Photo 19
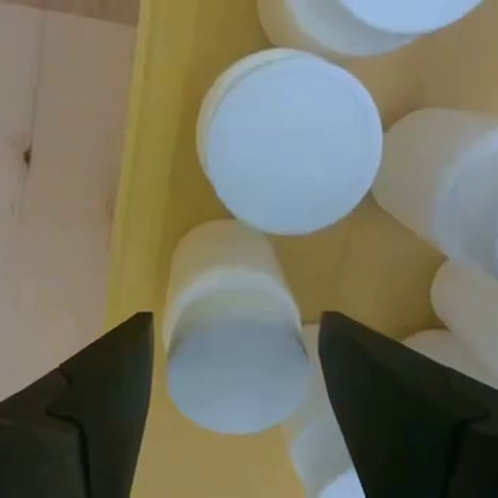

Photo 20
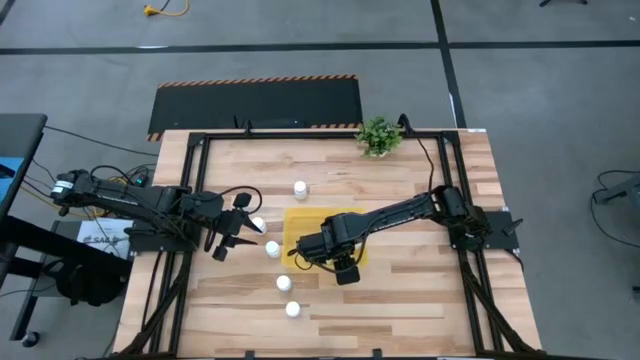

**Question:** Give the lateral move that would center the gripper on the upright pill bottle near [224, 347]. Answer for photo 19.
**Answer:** left by 4 millimeters

